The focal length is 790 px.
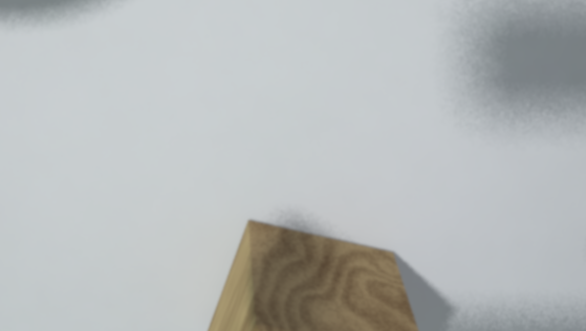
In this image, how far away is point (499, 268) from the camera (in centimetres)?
23.0

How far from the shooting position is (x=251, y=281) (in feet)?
0.632

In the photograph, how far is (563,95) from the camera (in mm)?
202

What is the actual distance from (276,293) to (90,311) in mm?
66

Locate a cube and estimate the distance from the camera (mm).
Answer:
(311, 313), 188 mm

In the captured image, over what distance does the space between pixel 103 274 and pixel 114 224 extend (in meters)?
0.018

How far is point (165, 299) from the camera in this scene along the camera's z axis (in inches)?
8.89

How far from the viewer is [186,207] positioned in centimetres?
21.0

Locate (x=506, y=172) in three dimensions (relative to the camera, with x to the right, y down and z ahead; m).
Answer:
(0.056, 0.002, 0.213)

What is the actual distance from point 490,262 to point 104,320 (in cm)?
11.1

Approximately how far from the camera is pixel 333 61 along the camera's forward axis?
0.628 feet

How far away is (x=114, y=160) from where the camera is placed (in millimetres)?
200

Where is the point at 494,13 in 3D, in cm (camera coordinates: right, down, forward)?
(4.7, -3.6, 18.9)

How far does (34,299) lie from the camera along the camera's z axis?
0.222 meters

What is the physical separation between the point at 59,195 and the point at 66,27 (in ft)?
0.155
